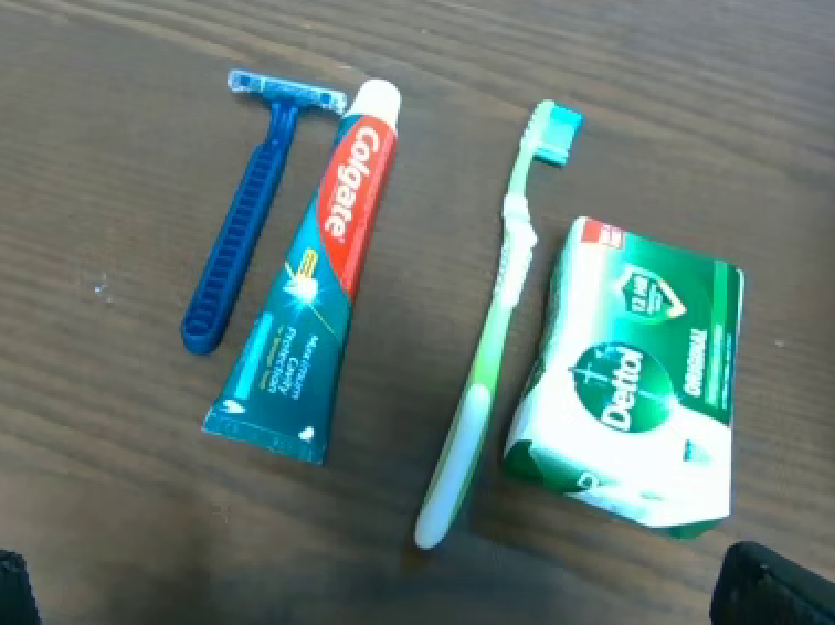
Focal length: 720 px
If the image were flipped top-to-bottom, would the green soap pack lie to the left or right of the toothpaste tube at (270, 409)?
Right.
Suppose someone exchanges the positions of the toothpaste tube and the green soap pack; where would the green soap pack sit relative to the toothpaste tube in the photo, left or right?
Left.
